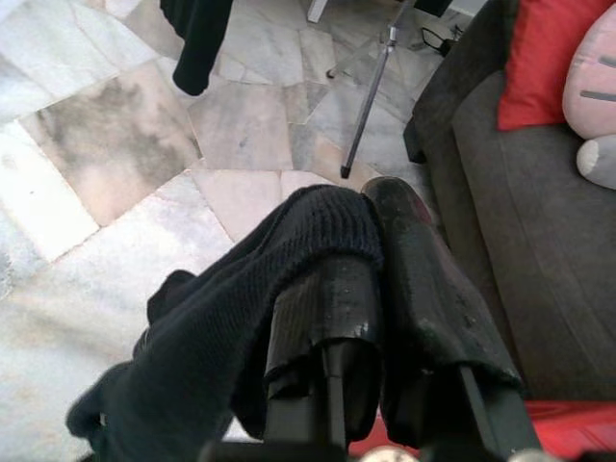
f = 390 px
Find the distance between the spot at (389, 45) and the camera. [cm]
I'd say 93.5 centimeters.
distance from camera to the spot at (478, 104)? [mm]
902 millimeters from the camera.
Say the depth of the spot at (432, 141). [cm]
Somewhere near 109.7 centimeters.
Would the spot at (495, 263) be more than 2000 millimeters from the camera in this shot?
No
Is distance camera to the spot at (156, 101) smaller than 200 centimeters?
Yes
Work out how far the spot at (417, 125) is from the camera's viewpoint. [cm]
Estimated at 118.3 centimeters.
